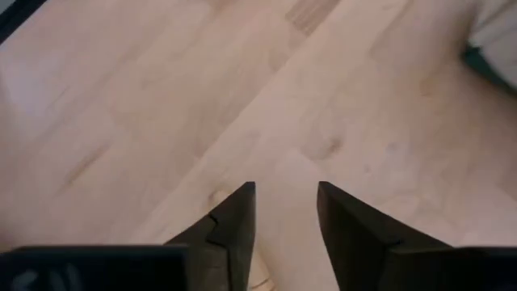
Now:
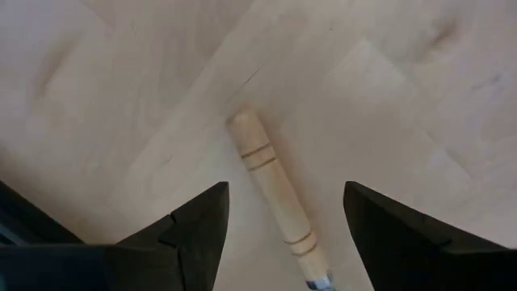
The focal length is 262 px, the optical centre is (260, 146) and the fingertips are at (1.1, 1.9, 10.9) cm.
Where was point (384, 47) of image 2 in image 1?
[304, 151]
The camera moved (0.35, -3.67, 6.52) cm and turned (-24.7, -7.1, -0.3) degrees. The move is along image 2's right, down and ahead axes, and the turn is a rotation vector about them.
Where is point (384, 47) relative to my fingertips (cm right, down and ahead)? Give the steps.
In image 1: (304, 151)
Lens distortion: small
Corrected for the turn = (304, 151) rotated by (24.7, 7.1, 0.3) degrees = (345, 30)
Parallax in x = 345 - 384 = -39 px
Pixels from centre = 345 - 260 = 85 px
Depth = (focal length * move right - pixels from centre * move ahead) / parallax = (262 * 0.35 - 85 * 6.52) / (-39) = (91.7 - 554.2) / (-39) = -462.5 / (-39) = 11.9 cm
Right of the camera = (x - centre x) * depth / focal length = (384 - 260) * 11.9 / 262 = 5.6 cm
Down from the camera = (y - centre y) * depth / focal length = (47 - 146) * 11.9 / 262 = -4.5 cm
From the fingertips = (right, down, depth) - fingertips = (5.6, -4.5, 11.9) - (1.1, 1.9, 10.9) = (4.5, -6.4, 1.0) cm
If I closed now, would that point be between the fingertips? no
